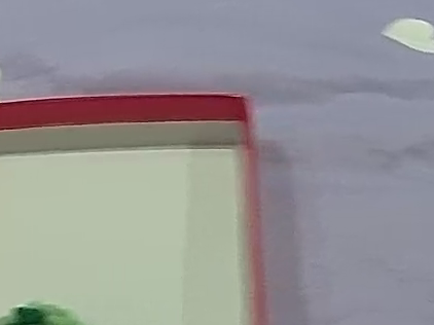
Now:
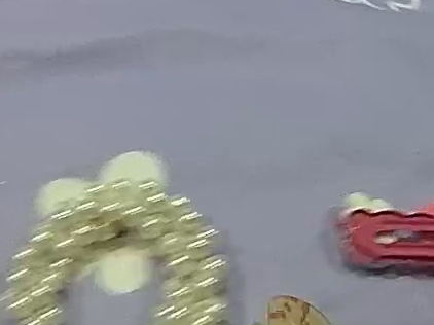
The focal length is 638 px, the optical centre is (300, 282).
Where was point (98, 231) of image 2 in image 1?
out of view
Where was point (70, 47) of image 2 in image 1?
out of view
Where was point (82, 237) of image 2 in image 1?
out of view
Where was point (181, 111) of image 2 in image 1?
out of view
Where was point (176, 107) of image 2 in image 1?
out of view
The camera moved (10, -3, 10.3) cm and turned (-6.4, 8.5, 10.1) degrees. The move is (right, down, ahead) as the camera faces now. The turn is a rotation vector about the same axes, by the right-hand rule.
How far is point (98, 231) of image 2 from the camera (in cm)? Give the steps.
Match in image 1: out of view, so can't triangulate
Depth ~ 16.0 cm
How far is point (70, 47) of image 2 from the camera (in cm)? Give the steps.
Match in image 1: out of view, so can't triangulate
Depth ~ 19.0 cm
